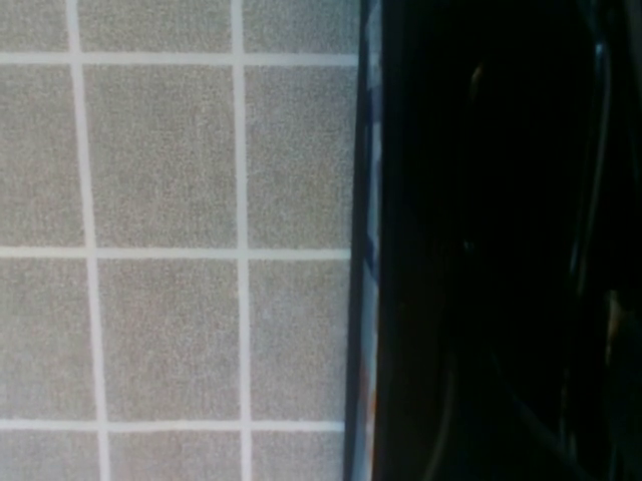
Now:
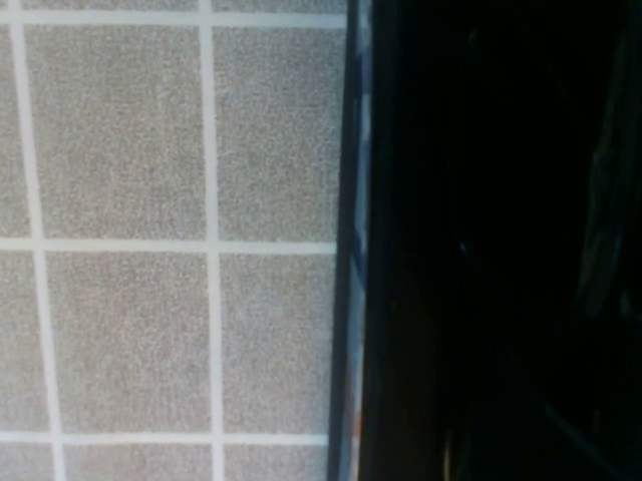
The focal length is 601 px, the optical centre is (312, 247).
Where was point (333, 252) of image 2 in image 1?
[348, 257]
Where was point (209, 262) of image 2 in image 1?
[239, 267]
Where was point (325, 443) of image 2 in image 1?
[342, 429]
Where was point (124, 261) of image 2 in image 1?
[166, 266]
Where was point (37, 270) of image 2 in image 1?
[90, 275]
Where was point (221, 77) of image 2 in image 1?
[251, 108]
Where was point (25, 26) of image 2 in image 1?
[84, 66]
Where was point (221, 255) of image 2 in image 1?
[250, 261]
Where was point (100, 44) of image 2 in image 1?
[148, 81]
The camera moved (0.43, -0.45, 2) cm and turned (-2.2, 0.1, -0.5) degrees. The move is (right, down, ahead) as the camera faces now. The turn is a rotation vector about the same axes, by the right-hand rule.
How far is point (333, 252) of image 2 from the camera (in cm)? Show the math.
Match in image 1: (348, 257)
Lens distortion: small
With the camera's turn undone = (348, 257) rotated by (2.2, -0.1, 0.5) degrees = (347, 234)
Shift in y = 234 - 252 = -18 px
Pixels from centre = 234 - 247 = -13 px
Depth = (focal length · move down - pixels from centre · move ahead) / shift = (601 · (-0.45) - (-13) · 2) / (-18) = (-270.45 - (-26)) / (-18) = -244.45 / (-18) = 13.6 cm
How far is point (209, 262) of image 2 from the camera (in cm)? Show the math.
Match in image 1: (239, 267)
Lens distortion: small
With the camera's turn undone = (239, 267) rotated by (2.2, -0.1, 0.5) degrees = (238, 243)
Shift in x = 238 - 209 = 29 px
Pixels from centre = 238 - 312 = -74 px
Depth = (focal length · move right - pixels from centre · move ahead) / shift = (601 · 0.43 - (-74) · 2) / 29 = (258.43 - (-148)) / 29 = 406.43 / 29 = 14.0 cm
